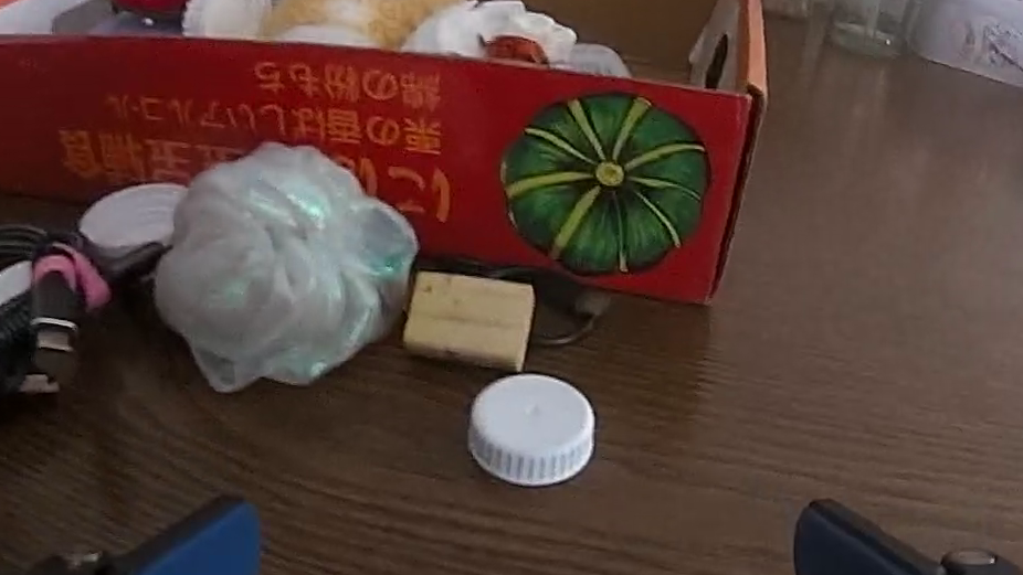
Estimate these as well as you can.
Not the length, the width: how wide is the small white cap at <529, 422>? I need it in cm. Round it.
Just about 3 centimetres.
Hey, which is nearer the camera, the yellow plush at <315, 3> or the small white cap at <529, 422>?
The small white cap is in front.
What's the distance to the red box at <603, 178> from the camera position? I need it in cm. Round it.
About 23 centimetres from the camera.
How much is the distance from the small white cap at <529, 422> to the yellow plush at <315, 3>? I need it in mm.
That's roughly 211 millimetres.
